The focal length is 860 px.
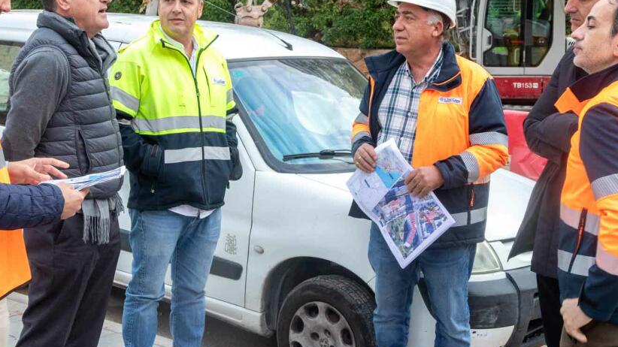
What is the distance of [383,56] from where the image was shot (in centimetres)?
421

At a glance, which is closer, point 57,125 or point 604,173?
point 604,173

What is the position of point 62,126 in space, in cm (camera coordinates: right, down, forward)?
(-95, -18, 329)

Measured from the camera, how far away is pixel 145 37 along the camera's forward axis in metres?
4.01

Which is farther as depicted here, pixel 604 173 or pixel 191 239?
pixel 191 239

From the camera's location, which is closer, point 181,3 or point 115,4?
point 181,3

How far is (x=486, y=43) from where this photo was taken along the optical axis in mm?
14128

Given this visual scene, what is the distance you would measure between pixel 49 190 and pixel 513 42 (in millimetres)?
12447

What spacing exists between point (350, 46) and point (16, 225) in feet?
53.5

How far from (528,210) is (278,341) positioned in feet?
5.89

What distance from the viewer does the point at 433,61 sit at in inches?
161

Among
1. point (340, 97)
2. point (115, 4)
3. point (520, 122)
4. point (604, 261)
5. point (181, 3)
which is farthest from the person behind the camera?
point (115, 4)

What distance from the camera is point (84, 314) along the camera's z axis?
11.8 feet

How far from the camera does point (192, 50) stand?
161 inches

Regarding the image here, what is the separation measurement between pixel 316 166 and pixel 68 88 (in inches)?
66.6

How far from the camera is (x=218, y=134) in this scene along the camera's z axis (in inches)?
158

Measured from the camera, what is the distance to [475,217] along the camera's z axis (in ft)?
13.2

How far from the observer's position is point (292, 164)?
4.61m

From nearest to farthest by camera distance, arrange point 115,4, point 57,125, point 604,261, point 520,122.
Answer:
1. point 604,261
2. point 57,125
3. point 520,122
4. point 115,4

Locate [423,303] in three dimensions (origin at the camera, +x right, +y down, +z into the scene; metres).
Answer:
(0.55, 0.62, 4.13)

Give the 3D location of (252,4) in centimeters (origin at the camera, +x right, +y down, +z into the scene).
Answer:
(-85, -254, 1274)

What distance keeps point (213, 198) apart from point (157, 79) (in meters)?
0.61

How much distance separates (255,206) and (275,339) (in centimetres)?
128
